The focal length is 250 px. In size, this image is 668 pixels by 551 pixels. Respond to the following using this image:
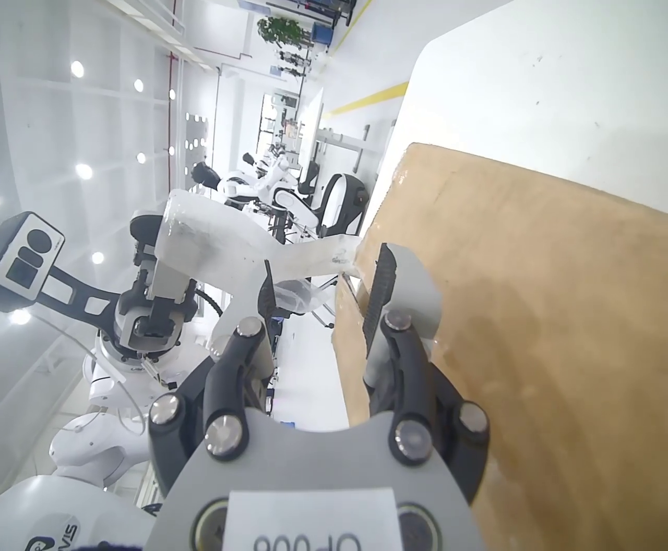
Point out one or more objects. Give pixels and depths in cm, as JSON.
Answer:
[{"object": "tape", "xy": [219, 229], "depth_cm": 14.6}, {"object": "box", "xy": [523, 260], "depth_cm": 9.1}]

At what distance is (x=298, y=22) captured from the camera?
4.957m

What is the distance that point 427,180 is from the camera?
16.3 centimetres

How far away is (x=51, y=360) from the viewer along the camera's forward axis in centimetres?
384.1

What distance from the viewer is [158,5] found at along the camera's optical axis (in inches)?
165.28

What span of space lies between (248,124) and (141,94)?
2.318 metres

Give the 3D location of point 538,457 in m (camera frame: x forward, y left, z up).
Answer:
(0.072, -0.071, -0.060)

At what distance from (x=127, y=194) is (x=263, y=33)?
472.6 cm

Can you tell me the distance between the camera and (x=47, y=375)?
374.0cm

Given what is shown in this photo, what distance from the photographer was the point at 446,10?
4.643 feet

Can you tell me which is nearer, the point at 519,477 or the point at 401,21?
the point at 519,477

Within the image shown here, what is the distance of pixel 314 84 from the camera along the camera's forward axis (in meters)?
5.782

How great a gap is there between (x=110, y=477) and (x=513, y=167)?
2.407 feet

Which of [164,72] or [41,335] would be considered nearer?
[41,335]

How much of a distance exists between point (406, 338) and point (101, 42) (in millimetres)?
6362

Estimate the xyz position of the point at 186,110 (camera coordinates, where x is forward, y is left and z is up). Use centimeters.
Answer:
(606.4, 332.8, 394.4)

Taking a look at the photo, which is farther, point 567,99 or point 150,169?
point 150,169

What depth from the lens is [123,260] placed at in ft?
17.454
